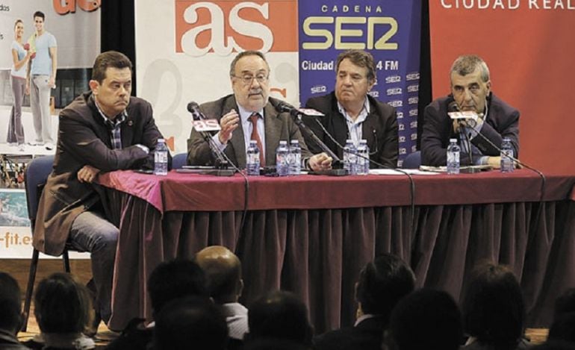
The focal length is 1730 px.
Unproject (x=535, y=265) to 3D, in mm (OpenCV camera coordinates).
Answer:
(1165, 424, 8132)

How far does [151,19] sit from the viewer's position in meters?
11.1

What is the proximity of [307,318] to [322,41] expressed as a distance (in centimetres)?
728

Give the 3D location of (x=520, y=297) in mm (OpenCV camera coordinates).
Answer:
(625, 329, 4656)

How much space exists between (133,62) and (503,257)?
392cm

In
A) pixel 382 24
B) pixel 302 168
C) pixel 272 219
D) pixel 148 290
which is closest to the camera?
pixel 148 290

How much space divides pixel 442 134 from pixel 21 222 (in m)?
3.14

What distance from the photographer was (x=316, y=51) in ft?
37.2

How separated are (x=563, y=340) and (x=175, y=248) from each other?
11.9 feet

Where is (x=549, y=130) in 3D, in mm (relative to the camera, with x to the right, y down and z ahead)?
(1729, -296, 11444)

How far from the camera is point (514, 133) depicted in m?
9.45

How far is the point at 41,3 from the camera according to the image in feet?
36.0

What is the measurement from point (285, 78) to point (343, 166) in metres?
2.64

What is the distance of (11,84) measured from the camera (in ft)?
36.1

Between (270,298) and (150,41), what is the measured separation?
278 inches

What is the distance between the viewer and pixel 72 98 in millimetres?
11123

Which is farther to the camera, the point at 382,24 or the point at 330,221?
the point at 382,24

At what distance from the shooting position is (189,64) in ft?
36.5

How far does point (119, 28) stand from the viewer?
441 inches

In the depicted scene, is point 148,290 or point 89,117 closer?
point 148,290

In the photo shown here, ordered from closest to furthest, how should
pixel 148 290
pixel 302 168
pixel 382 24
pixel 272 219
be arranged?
pixel 148 290 → pixel 272 219 → pixel 302 168 → pixel 382 24

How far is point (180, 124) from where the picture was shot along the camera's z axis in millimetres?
11096

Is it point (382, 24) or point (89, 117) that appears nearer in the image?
point (89, 117)
